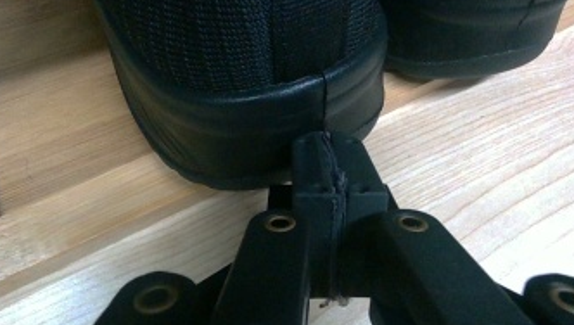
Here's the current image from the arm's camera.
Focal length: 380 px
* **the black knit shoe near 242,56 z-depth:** 8 cm.
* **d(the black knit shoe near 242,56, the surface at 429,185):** 9 cm.
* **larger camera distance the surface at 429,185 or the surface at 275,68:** The surface at 429,185.
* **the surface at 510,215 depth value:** 14 cm.
